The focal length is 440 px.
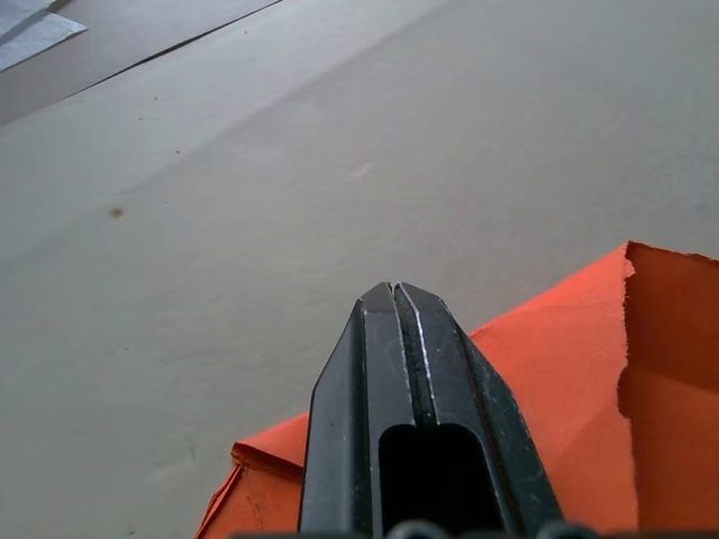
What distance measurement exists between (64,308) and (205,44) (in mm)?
126

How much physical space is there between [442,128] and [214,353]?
104 mm

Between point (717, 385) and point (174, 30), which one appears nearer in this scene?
point (717, 385)

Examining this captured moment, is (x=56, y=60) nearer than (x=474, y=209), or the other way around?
(x=474, y=209)

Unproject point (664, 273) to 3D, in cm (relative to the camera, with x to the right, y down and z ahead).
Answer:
(7.6, 0.1, 10.9)

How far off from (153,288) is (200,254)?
0.048 ft

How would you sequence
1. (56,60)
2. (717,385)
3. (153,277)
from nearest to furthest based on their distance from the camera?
1. (717,385)
2. (153,277)
3. (56,60)

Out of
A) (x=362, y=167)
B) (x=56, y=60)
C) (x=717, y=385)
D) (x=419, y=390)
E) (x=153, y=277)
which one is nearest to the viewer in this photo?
(x=419, y=390)

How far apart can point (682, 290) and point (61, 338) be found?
0.482 ft

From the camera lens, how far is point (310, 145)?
0.476 feet

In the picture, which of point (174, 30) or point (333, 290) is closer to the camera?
point (333, 290)

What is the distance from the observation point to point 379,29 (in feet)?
0.625

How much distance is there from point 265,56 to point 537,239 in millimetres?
128

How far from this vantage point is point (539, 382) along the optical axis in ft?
0.291

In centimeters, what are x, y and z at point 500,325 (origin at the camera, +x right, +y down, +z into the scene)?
(3.3, 1.3, 10.2)

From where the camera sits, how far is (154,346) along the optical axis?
0.335 feet

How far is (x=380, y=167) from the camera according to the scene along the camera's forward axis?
13.9cm

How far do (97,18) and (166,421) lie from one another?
7.32 inches

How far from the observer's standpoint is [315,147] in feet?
0.474

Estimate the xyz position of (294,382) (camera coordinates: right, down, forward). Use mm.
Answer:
(-14, 25, 97)

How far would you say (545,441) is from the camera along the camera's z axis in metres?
0.080

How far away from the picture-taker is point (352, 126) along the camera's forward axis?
0.496 ft

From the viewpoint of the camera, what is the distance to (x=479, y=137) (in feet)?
0.487
